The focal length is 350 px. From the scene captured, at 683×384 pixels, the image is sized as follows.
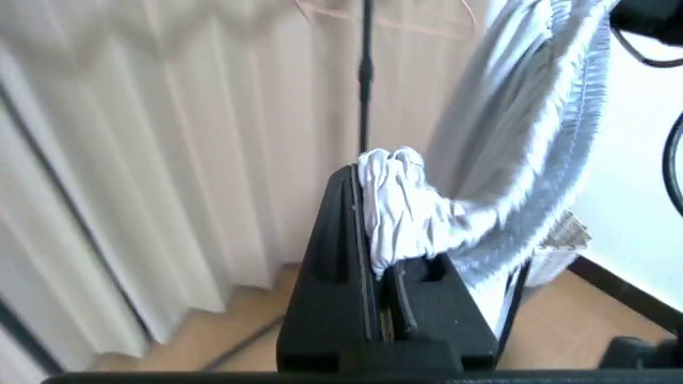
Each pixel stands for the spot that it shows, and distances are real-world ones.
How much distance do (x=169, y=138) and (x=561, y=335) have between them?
1307 mm

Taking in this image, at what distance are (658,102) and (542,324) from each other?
0.752 metres

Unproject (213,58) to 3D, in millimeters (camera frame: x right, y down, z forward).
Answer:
(-271, -294, 779)

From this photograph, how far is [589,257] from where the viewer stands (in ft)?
4.269

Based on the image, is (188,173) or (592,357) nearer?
(188,173)

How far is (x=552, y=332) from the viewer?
1.132m

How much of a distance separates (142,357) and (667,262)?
5.423 feet

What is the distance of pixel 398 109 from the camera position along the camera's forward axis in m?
1.210

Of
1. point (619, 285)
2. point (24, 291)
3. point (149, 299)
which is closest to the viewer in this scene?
point (24, 291)

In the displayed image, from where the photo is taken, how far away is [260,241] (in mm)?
1118

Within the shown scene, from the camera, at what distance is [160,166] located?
0.825m

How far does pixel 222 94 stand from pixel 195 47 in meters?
0.113

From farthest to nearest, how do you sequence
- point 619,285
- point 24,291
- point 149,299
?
point 619,285 > point 149,299 > point 24,291

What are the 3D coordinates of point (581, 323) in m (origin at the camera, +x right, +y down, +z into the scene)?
(0.818, 0.445, 1.162)

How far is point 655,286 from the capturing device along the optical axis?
1147 mm

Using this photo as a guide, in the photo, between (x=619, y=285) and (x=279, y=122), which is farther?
(x=619, y=285)

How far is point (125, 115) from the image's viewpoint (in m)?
0.743

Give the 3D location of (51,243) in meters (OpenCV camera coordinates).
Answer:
(-0.639, 0.120, 0.788)

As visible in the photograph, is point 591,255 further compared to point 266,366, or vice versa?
point 591,255

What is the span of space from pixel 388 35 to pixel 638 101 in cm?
77.0

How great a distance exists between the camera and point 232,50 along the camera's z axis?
827 mm

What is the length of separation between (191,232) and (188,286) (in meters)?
0.231

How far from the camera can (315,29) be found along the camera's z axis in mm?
886
